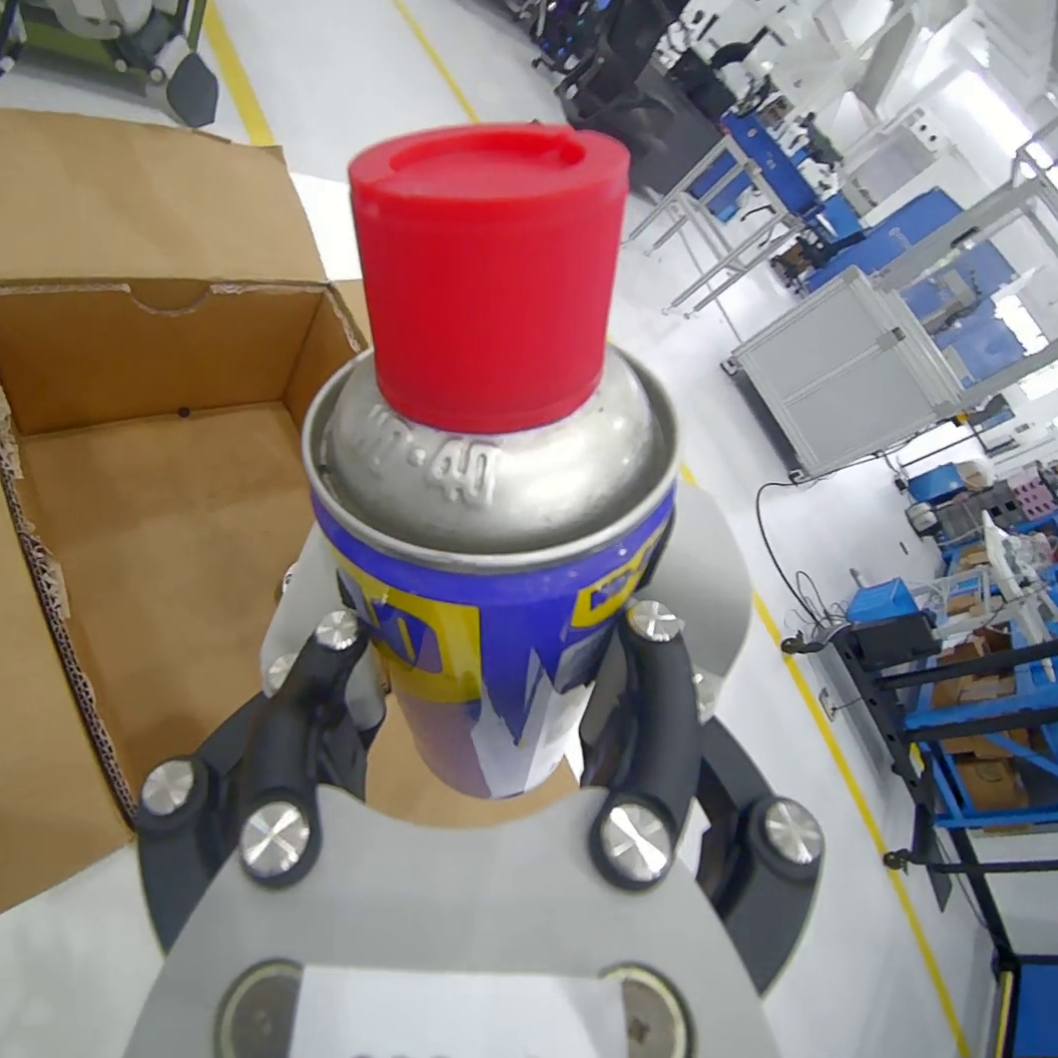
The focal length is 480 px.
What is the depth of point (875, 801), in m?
1.934
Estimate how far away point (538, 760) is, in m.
0.125
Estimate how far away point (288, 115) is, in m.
1.736
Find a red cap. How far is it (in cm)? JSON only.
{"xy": [490, 232], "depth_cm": 5.1}
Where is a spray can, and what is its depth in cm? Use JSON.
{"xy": [490, 464], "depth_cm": 6.9}
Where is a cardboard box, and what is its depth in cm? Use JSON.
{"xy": [80, 530], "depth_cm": 34.8}
